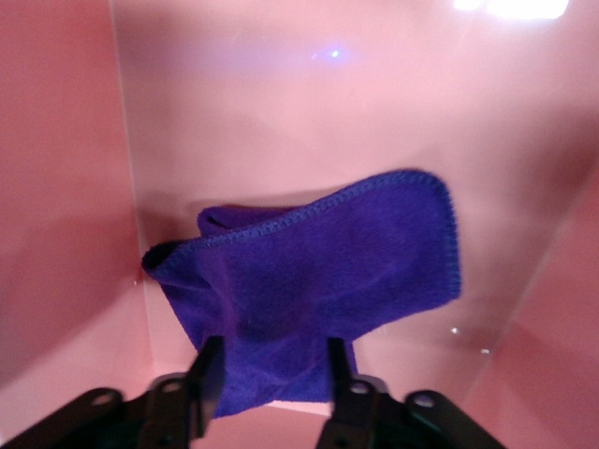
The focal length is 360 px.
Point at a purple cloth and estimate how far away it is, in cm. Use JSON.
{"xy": [277, 281], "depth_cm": 17.3}
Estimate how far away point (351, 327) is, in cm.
18.7
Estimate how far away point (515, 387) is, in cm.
19.6
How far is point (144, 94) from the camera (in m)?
0.16
